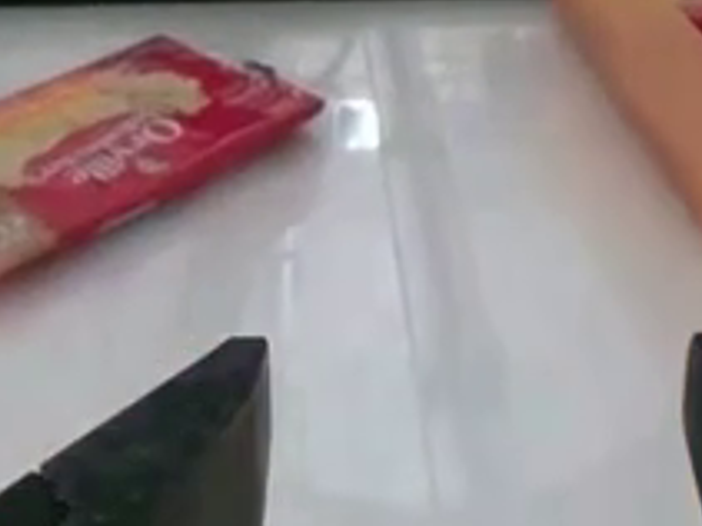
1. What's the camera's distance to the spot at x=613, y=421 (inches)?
11.7 in
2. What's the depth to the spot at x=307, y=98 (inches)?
16.9 in
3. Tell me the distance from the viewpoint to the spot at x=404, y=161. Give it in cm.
41.4 cm
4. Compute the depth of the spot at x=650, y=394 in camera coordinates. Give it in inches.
12.0 in
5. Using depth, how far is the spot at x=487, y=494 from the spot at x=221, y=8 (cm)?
34.4 cm
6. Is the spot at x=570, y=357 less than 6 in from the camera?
no
